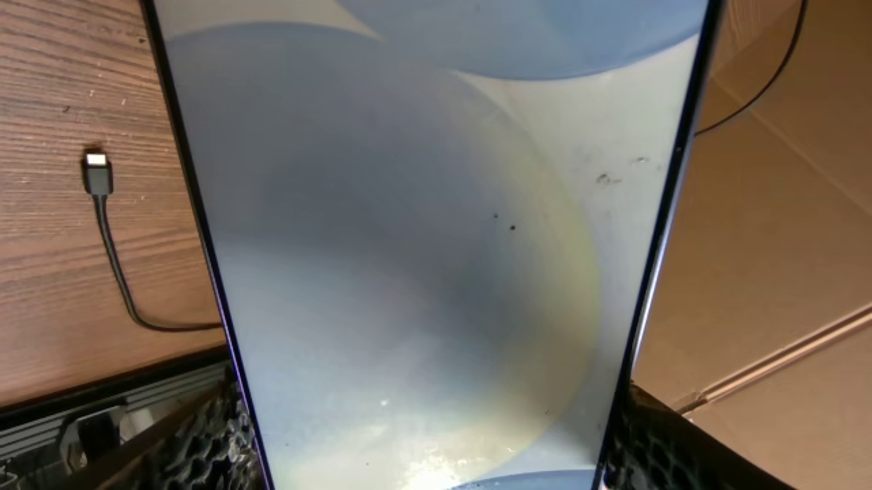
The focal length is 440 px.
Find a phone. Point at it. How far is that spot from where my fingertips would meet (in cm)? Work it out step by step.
Where the fingertips would meet: at (432, 401), depth ≈ 9.5 cm
Phone: at (433, 144), depth ≈ 6.6 cm
Ahead = object depth - fingertip depth = 6.6 - 9.5 = -2.9 cm
Right of the fingertips ≈ 0.0 cm
Down from the fingertips ≈ -4.9 cm
Total distance = sqrt(ahead^2 + right^2 + down^2) = sqrt((-2.9)^2 + 0.0^2 + (-4.9)^2) = 5.7 cm
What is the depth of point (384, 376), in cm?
8.5
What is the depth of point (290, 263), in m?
0.07
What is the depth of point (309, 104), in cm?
6.4
